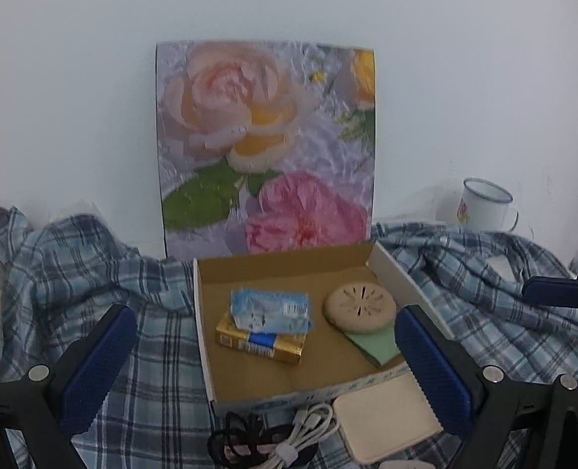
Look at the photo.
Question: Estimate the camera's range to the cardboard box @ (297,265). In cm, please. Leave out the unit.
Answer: 39

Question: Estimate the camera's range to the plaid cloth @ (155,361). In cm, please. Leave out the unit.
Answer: 27

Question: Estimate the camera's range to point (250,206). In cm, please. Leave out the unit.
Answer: 40

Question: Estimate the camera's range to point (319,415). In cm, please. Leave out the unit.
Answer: 23

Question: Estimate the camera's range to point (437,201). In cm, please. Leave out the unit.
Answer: 59

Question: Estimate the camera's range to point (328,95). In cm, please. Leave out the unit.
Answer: 38

